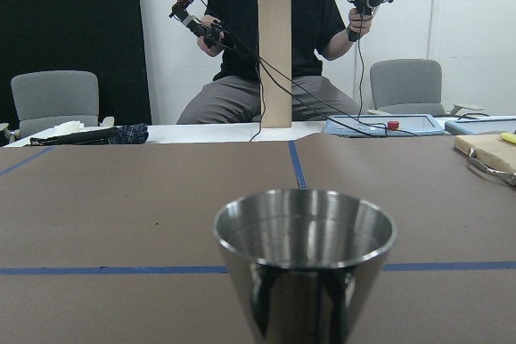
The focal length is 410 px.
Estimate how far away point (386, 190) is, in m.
0.456
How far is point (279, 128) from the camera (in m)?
1.274
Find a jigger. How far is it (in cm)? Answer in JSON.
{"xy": [305, 251], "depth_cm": 13.5}
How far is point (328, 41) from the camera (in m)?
1.652
